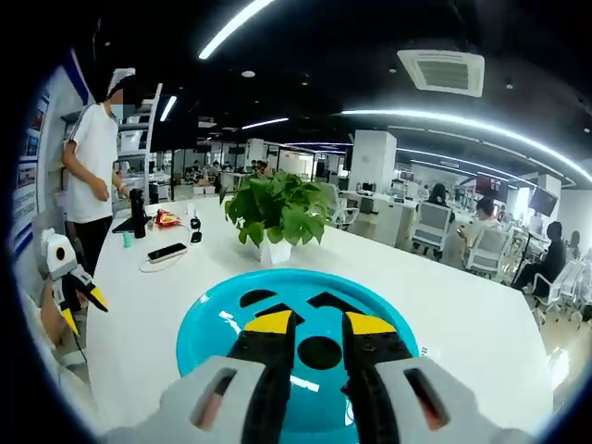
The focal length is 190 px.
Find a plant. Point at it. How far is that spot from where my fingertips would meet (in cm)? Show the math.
Where the fingertips would meet: pixel (328, 305), depth ≈ 12.8 cm
Plant: pixel (284, 205), depth ≈ 56.0 cm
Ahead = object depth - fingertip depth = 56.0 - 12.8 = 43.2 cm
Right of the fingertips ≈ -9.2 cm
Down from the fingertips ≈ -11.4 cm
Distance = √(ahead² + right² + down²) = √(43.2² + (-9.2)² + (-11.4)²) = 45.6 cm
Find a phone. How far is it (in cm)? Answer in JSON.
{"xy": [169, 252], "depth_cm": 57.2}
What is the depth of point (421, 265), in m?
0.74
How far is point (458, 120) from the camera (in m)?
2.41
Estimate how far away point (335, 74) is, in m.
2.34
